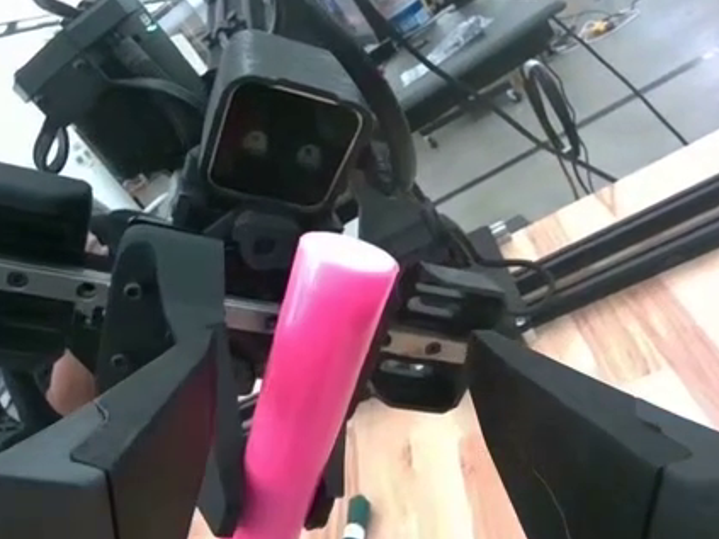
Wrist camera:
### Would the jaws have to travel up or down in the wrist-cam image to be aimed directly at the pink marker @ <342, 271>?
up

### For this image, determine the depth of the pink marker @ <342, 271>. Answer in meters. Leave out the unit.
0.093

